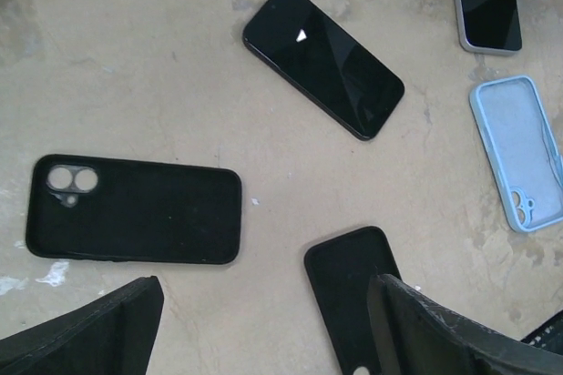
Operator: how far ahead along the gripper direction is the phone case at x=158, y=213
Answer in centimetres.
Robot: Approx. 12.3 centimetres.
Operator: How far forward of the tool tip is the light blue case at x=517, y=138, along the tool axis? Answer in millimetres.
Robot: Approx. 241 millimetres.
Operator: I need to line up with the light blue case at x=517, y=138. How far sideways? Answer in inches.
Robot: Right by 9.5 inches.
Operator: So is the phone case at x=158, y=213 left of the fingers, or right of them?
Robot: Left.
